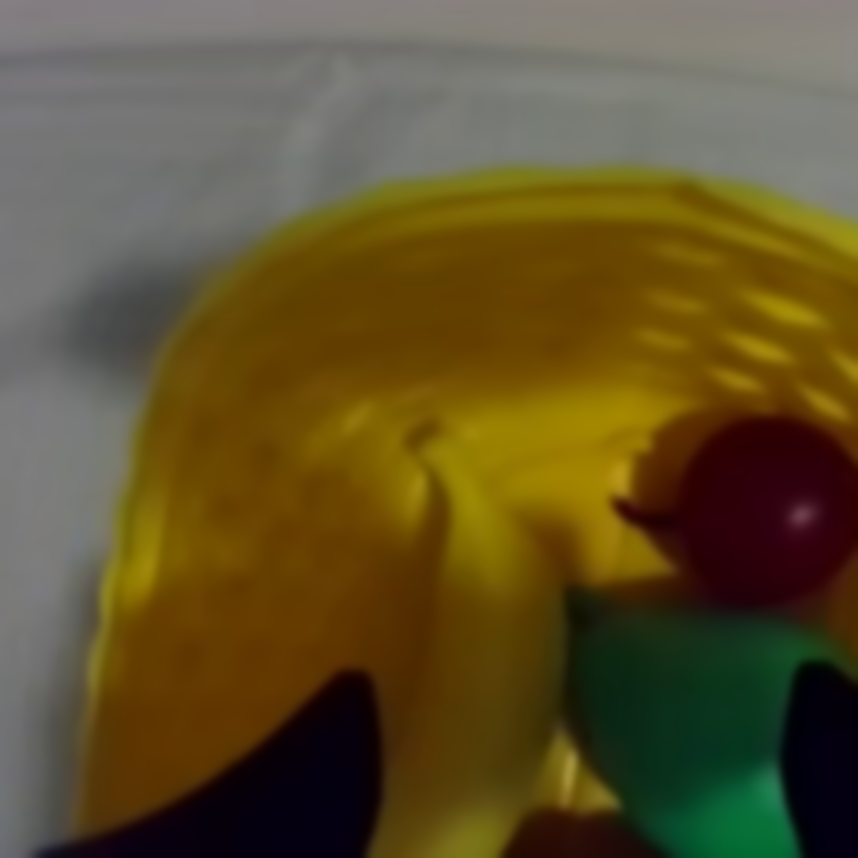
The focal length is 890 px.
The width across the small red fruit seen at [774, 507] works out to 53 mm.
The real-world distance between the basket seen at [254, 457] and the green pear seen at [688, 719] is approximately 121 mm.
